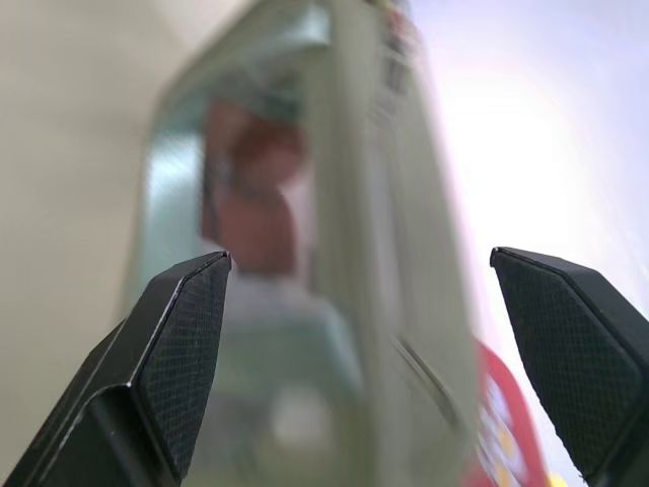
Depth comparison of the point at [451, 223] and the point at [132, 358]: the farther is the point at [451, 223].
A string stretched from the point at [607, 392] to the point at [132, 358] would measure 74 millimetres.
The point at [161, 376] appears at a camera distance of 63 millimetres.
Along the camera's viewing axis, the point at [192, 327] is 75 millimetres out.
Along the camera's viewing axis, the point at [607, 392] is 63 millimetres out.
